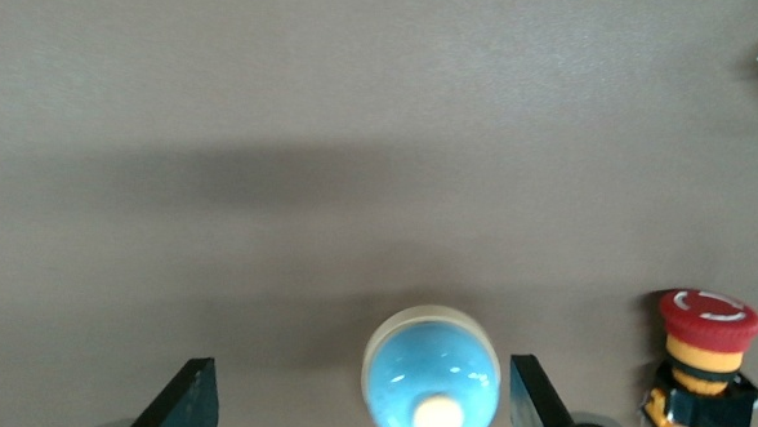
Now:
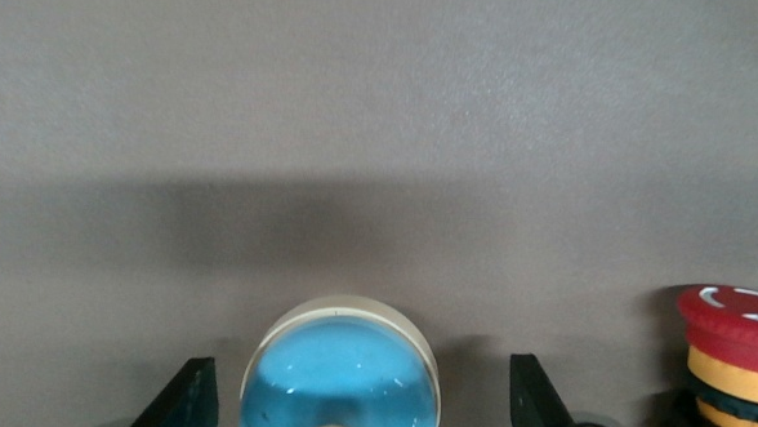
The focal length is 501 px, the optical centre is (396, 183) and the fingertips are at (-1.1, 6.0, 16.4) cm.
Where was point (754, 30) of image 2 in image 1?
[715, 111]
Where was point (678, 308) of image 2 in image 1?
[660, 309]
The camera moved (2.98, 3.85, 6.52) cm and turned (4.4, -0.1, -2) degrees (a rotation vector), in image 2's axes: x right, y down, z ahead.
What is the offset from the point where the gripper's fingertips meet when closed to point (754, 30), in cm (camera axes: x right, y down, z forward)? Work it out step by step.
In image 1: (715, 111)
Lens distortion: small
With the camera's turn undone = (715, 111) rotated by (-4.4, 0.1, 2) degrees = (716, 161)
Parallax in y = 161 - 30 = 131 px
Pixels from centre = 161 - 183 = -22 px
Depth = (focal length * move down - pixels from centre * move ahead) / parallax = (501 * 3.85 - (-22) * 6.52) / 131 = (1928.85 - (-143.44)) / 131 = 2072.29 / 131 = 15.8 cm
Right of the camera: about 11.5 cm
Down from the camera: about -4.9 cm
From the fingertips = (right, down, depth) - fingertips = (11.5, -4.9, 15.8) - (-1.1, 6.0, 16.4) = (12.6, -10.9, -0.6) cm
Between the fingers? no
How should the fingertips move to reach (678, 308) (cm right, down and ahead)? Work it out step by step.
In image 1: (660, 309)
Lens distortion: small
With the camera's turn undone = (660, 309) rotated by (-4.4, 0.1, 2) degrees = (662, 360)
Parallax in y = 360 - 308 = 52 px
Pixels from centre = 360 - 183 = 177 px
Depth = (focal length * move down - pixels from centre * move ahead) / parallax = (501 * 3.85 - 177 * 6.52) / 52 = (1928.85 - 1154.04) / 52 = 774.81 / 52 = 14.9 cm
Right of the camera: about 8.5 cm
Down from the camera: about 3.8 cm
From the fingertips = (right, down, depth) - fingertips = (8.5, 3.8, 14.9) - (-1.1, 6.0, 16.4) = (9.6, -2.2, -1.5) cm
Between the fingers? no
